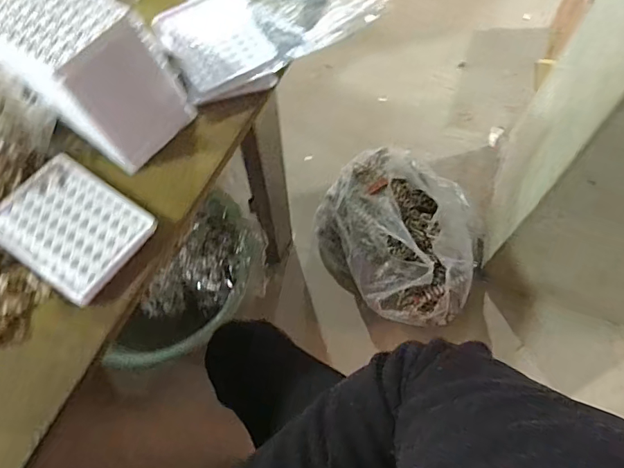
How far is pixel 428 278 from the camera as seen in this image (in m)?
1.047

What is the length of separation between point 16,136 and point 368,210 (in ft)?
2.582

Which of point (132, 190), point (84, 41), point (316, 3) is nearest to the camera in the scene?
point (84, 41)

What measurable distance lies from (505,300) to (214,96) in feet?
2.916

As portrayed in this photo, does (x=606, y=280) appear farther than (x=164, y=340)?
No

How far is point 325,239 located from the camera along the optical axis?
1.173 m

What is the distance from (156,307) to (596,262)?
93.9 cm

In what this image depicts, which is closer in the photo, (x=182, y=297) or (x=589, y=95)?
(x=589, y=95)

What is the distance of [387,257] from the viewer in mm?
1113

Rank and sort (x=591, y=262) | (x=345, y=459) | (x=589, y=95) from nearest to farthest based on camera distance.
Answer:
(x=345, y=459)
(x=589, y=95)
(x=591, y=262)

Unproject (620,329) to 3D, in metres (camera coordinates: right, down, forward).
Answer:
(0.710, 0.221, 1.079)

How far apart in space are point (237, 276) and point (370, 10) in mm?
612

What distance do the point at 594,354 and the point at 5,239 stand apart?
1.169 metres

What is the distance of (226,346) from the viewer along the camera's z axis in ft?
2.134

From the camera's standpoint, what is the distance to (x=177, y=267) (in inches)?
42.20

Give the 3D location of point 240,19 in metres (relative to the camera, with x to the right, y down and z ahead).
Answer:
(-0.085, -0.256, 0.565)

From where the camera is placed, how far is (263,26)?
1.853 feet

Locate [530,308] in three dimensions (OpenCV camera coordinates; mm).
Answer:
(513, 176, 1105)

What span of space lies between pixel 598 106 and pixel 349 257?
58.9 cm

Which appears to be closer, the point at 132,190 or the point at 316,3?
the point at 132,190

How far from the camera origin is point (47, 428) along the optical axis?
373 millimetres

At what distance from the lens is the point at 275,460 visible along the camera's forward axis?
317 mm

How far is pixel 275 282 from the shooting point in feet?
3.910
